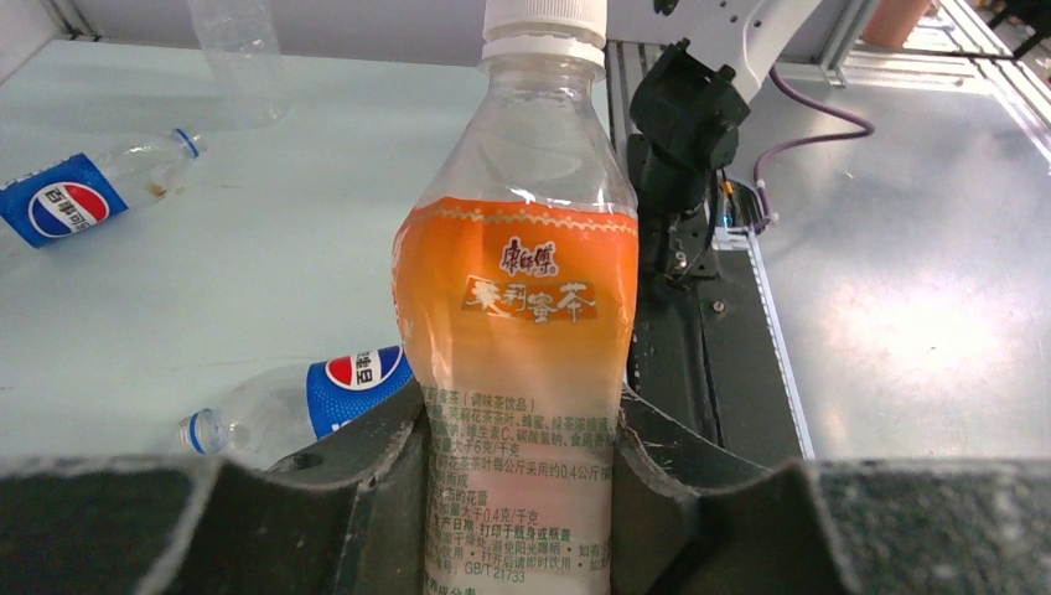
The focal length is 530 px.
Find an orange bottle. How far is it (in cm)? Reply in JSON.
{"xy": [516, 242], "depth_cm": 9.5}
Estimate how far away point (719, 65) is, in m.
0.40
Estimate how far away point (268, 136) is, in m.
0.58
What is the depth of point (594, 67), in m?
0.12
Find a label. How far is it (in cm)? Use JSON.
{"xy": [63, 198], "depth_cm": 44.4}
